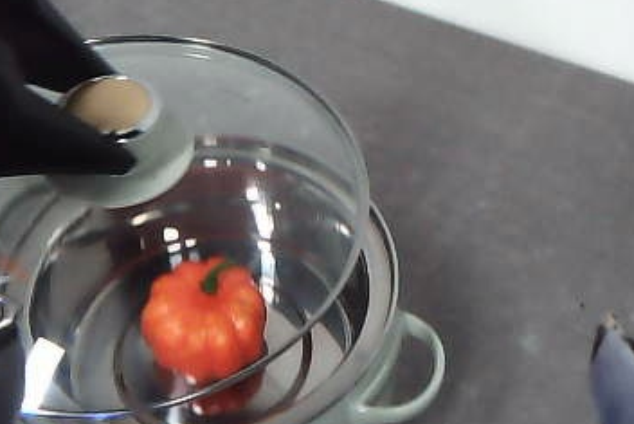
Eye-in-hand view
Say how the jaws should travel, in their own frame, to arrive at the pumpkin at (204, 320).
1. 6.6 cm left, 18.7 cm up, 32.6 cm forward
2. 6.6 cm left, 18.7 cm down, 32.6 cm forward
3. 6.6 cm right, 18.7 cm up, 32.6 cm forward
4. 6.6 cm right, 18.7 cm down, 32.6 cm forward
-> 2.
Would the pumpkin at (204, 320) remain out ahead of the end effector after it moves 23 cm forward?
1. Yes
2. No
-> 1.
